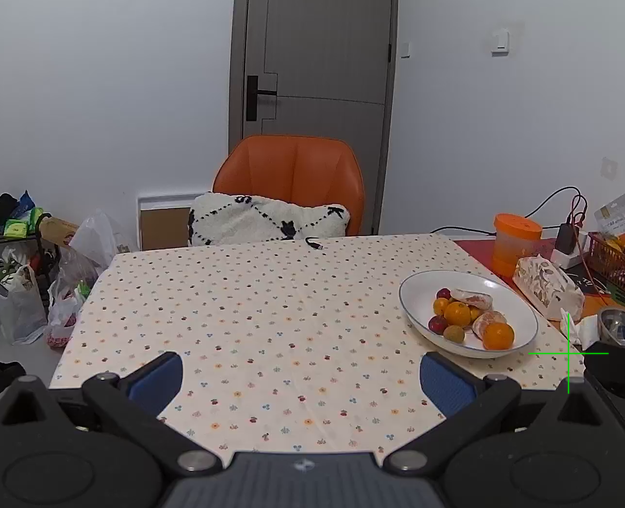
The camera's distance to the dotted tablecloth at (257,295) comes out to 52.9 centimeters.
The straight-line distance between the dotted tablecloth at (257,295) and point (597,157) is 98.8 centimeters.
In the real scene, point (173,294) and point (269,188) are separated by 69.1 centimeters, point to point.
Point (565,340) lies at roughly 43.8 centimeters from the camera.
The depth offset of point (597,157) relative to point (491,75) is -36.7 centimeters.
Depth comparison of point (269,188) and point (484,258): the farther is point (269,188).
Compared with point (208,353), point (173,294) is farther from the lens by 11.1 centimeters.
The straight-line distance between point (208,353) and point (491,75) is 135.1 centimeters.
